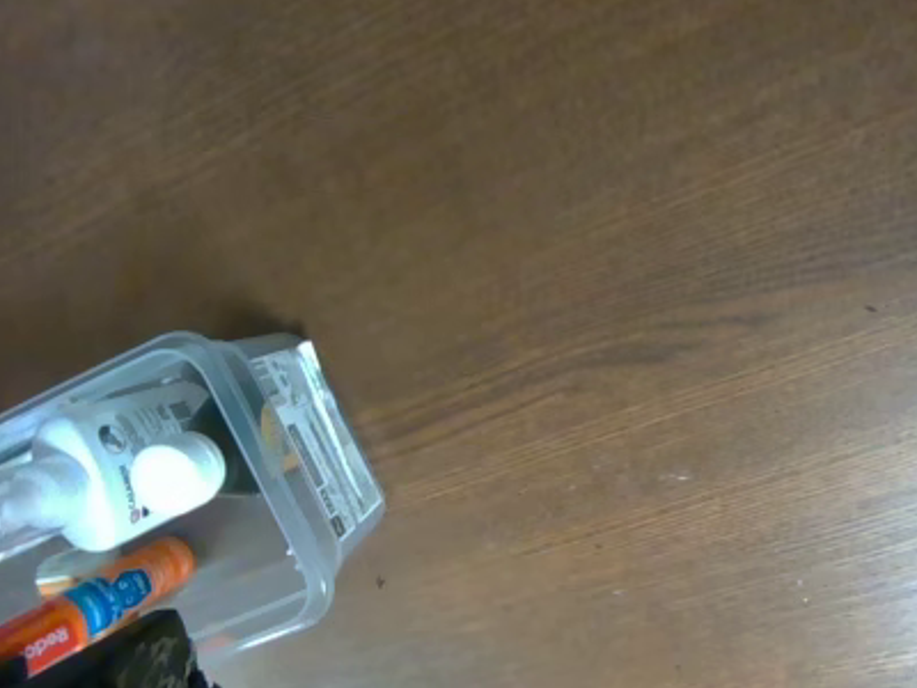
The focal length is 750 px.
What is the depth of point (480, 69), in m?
0.35
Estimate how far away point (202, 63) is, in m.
0.37
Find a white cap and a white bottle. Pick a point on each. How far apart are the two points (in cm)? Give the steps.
White cap: at (179, 468), depth ≈ 28.6 cm
White bottle: at (74, 494), depth ≈ 30.1 cm
Offset in the image plane ≈ 5.3 cm
Depth offset = 30.1 - 28.6 = 1.5 cm
Straight-line distance = √(offset in the image plane² + depth offset²) = √(5.3² + 1.5²) = 5.5 cm
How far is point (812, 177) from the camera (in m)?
0.34
